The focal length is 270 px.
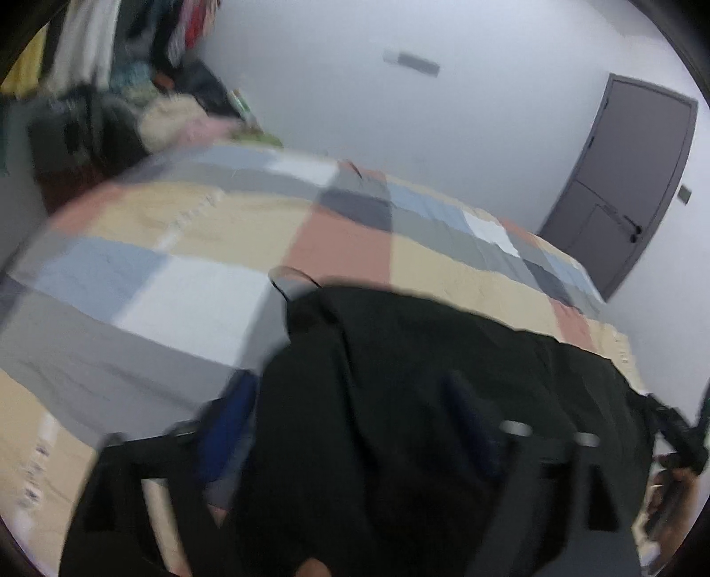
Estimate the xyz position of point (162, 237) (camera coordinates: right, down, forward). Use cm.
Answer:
(-32.6, -10.6, 38.9)

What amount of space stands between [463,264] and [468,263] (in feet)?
0.055

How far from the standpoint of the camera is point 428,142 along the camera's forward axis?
152.0 centimetres

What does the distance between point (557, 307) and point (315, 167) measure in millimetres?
802

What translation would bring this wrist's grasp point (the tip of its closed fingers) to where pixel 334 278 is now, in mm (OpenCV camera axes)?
(-22, -65, 300)

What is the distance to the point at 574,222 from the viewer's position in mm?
1405

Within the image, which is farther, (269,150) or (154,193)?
(269,150)

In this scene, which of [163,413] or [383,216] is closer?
[163,413]

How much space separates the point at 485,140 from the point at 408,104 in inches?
22.32

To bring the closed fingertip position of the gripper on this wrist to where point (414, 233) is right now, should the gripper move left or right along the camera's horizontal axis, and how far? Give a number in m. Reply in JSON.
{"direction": "right", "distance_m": 0.152}

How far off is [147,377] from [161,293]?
129mm

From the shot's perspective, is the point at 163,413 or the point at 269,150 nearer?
the point at 163,413

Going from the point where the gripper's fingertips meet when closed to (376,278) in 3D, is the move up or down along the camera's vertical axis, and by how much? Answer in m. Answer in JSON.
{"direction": "up", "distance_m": 0.068}

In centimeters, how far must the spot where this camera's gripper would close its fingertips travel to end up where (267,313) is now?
24.3

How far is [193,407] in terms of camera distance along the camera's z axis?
0.233 meters

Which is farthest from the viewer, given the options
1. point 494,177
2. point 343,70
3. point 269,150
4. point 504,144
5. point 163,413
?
point 494,177

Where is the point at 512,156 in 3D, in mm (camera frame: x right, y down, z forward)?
(1133, -988, 1461)

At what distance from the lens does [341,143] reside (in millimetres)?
1588

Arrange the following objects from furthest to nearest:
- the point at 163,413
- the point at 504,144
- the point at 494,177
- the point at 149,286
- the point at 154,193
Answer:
the point at 494,177 > the point at 504,144 > the point at 154,193 > the point at 149,286 > the point at 163,413

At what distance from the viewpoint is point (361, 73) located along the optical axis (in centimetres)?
124.6

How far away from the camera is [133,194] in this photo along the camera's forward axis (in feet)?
1.487

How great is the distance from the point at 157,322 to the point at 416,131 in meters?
1.761

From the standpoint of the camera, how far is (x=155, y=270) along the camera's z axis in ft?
1.111

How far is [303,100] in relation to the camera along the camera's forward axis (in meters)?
1.386

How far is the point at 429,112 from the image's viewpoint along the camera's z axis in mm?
1374

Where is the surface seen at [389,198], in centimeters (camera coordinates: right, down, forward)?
(11.2, -27.6, 71.7)

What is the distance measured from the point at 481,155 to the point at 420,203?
1234 millimetres
